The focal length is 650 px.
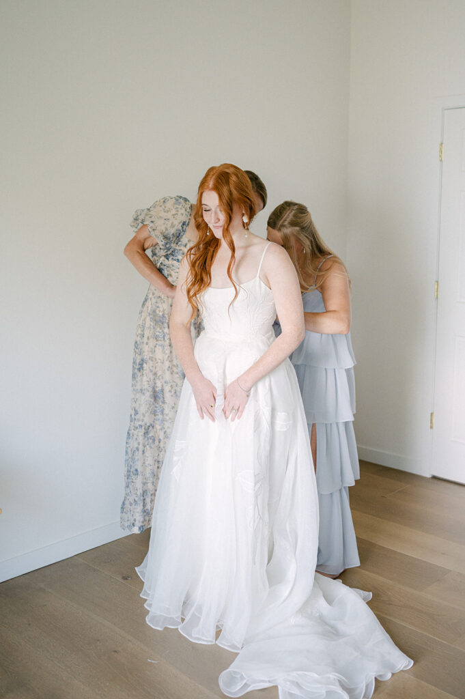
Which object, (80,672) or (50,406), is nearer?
(80,672)

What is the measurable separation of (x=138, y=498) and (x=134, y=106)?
71.1 inches

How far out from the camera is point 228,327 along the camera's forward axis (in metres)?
2.34

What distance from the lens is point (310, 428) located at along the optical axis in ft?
9.19

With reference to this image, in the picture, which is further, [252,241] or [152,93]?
[152,93]

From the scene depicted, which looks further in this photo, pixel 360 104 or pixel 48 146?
pixel 360 104

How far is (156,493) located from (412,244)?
2.24 m

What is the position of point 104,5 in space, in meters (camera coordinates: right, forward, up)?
(-0.56, 2.86, 1.52)

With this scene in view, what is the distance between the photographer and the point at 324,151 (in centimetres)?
407

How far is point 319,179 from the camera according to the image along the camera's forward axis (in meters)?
4.07

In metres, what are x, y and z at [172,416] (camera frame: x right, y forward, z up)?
(-0.27, 2.96, -0.31)

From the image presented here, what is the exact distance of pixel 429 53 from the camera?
3.73 meters

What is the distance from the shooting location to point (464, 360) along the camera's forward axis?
3.77 meters

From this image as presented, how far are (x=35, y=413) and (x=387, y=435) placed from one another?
2.34m

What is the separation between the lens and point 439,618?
2451mm

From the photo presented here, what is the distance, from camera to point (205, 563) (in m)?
2.32

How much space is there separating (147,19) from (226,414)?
1941 mm

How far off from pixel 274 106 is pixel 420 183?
3.21ft

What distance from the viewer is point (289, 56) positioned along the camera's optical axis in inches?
149

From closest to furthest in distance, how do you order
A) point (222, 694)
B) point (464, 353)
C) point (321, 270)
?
point (222, 694), point (321, 270), point (464, 353)

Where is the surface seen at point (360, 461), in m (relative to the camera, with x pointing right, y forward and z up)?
(0.86, 4.36, -0.75)

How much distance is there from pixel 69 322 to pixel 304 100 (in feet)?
6.78

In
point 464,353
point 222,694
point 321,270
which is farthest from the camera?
point 464,353
